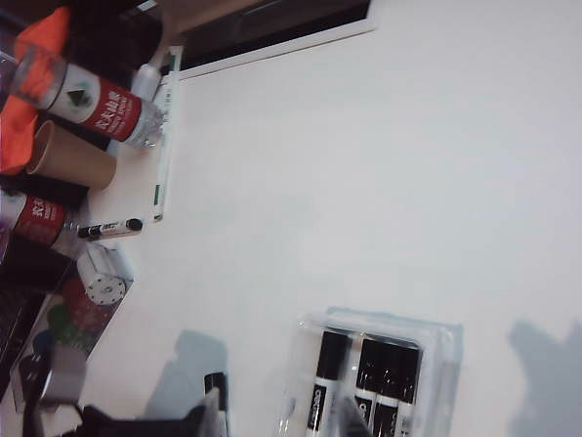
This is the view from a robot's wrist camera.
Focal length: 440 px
Input: Along the approach direction, how far must the gripper still advance to reach the loose marker at pixel 217,383? [centimetres]
Output: 18.8
Input: Fingertips to the box at pixel 444,382, what's the distance? [centimetres]
Output: 19.5
